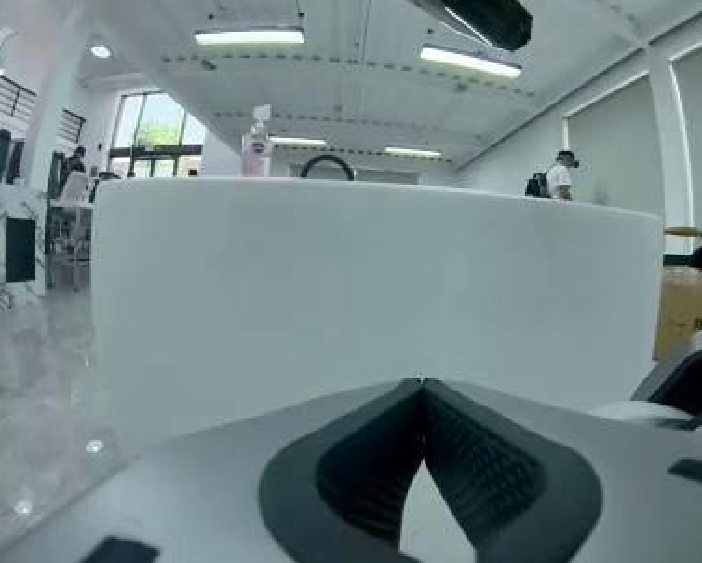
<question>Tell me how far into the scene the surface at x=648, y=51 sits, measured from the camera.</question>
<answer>1198 millimetres.</answer>
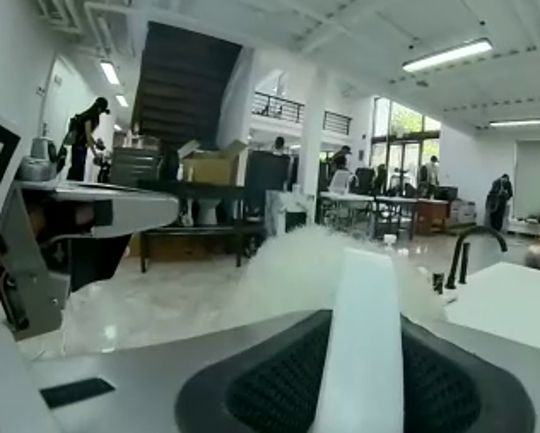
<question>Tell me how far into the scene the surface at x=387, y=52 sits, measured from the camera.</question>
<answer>2827 millimetres.</answer>
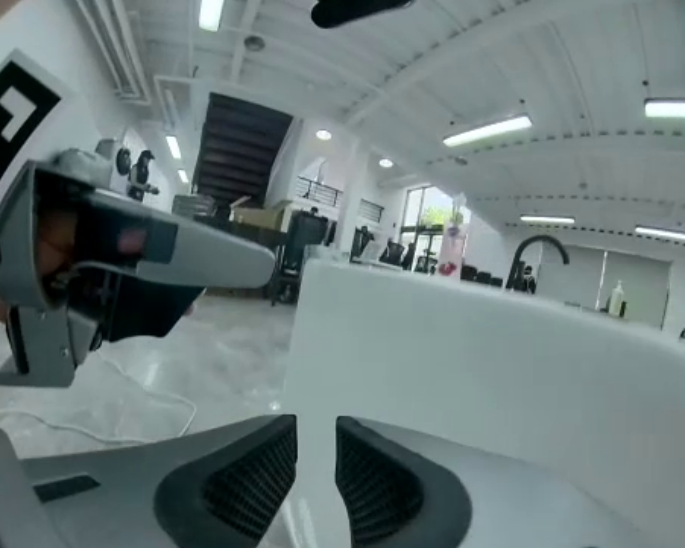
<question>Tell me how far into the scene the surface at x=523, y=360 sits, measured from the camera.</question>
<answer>114 millimetres.</answer>
